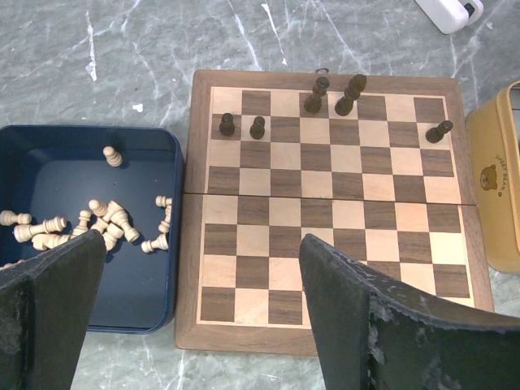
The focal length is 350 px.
The range from the camera to the dark blue tray near (47, 171) is 383 millimeters.
The lateral offset of the dark blue tray near (47, 171) from the gripper fingertips is 179 millimeters to the left.
Aligning the TCP with the yellow tray near (513, 256) requires a shift to the right.
I need to move sideways to line up with the board near (344, 179), and the move is 133 millimeters to the right.
The approach depth from the fingertips to the yellow tray near (513, 256) is about 80 millimeters.
